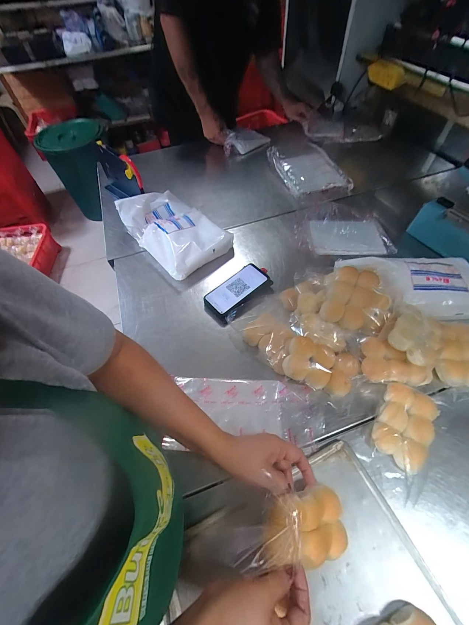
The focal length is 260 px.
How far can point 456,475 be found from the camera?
410mm

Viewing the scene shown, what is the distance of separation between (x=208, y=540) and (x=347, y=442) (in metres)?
0.26

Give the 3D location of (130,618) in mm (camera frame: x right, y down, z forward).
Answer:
(-82, 240, 202)

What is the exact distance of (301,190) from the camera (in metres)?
0.81

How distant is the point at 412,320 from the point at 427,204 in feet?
1.22

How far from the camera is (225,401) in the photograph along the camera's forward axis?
1.599ft

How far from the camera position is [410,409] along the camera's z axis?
444mm

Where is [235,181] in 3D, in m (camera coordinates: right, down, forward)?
(0.005, -0.459, 0.900)

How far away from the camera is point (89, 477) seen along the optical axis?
18.2 centimetres

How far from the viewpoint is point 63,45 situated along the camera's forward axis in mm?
1356

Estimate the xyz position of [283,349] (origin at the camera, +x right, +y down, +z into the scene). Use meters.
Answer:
(0.098, 0.073, 0.513)

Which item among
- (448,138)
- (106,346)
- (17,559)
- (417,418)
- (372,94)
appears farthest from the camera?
(372,94)

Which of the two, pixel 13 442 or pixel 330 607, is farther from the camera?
pixel 330 607

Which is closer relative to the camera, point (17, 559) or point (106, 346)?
point (17, 559)

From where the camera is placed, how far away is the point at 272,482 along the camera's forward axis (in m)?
0.33

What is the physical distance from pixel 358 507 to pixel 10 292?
1.685ft

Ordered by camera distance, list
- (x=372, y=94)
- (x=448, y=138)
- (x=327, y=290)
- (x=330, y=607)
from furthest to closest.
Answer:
(x=372, y=94) → (x=448, y=138) → (x=327, y=290) → (x=330, y=607)

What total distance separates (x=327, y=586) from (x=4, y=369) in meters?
0.47

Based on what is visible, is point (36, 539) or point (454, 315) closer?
point (36, 539)

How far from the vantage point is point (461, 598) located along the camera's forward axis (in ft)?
1.10

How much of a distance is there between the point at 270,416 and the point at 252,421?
34 millimetres

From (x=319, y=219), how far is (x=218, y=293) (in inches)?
14.32

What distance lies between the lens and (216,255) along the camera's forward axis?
689 mm
